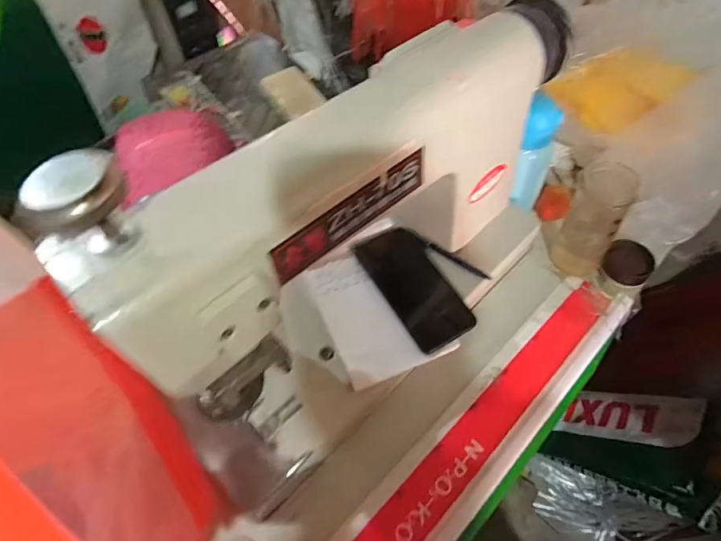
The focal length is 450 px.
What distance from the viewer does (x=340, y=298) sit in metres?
0.54

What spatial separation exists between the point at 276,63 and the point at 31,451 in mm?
1303

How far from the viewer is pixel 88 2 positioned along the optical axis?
1.27m

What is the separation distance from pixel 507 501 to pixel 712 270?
668 mm

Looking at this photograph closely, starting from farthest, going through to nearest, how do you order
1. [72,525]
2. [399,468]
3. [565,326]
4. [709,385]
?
[709,385]
[565,326]
[399,468]
[72,525]

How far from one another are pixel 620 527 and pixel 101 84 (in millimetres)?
1805

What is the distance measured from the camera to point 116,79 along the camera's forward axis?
1.48m

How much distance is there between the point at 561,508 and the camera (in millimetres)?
995

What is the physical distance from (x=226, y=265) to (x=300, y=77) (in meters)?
1.10

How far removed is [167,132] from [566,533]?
1.28 meters

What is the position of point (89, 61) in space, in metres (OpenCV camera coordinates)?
(-0.762, -0.596, 1.373)

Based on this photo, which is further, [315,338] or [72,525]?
[315,338]

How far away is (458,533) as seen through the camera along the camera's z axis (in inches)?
17.27

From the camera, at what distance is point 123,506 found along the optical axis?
1.388 feet

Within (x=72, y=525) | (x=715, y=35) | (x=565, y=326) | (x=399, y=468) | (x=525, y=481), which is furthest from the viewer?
(x=525, y=481)

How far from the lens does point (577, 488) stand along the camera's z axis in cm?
102.7

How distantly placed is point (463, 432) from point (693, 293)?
72.7 centimetres

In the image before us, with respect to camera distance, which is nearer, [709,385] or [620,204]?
[620,204]

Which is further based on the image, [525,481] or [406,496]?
[525,481]

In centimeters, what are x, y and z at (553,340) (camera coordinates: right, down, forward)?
(23.7, 8.6, 53.4)

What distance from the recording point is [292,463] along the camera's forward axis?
0.45 meters

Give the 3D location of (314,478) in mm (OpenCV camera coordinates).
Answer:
(-47, 219, 483)

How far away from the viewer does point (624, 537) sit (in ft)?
2.99
